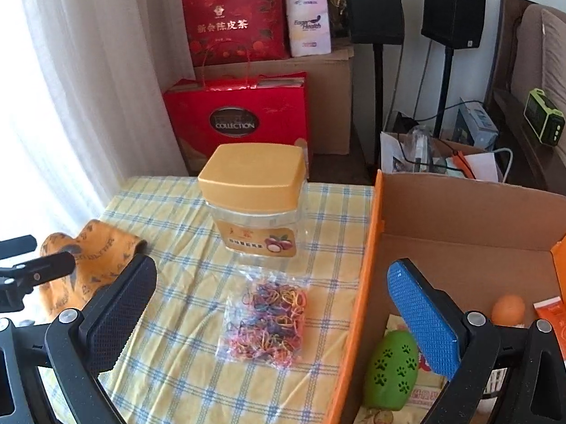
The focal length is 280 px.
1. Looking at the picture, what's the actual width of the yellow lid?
About 9.1 cm
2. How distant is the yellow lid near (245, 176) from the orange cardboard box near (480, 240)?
About 28.6 cm
